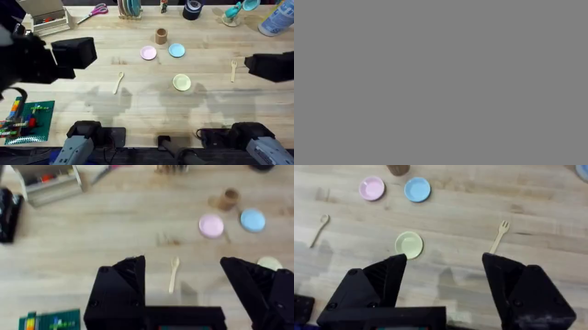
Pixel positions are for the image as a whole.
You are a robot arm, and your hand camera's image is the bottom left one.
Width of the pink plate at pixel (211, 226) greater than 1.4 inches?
yes
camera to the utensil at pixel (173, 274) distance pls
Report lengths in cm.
~49.6 centimeters
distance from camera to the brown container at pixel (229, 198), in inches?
~22.1 inches
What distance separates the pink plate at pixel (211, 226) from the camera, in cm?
~54.6 centimeters
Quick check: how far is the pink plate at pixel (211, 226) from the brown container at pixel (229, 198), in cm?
~11.8 centimeters
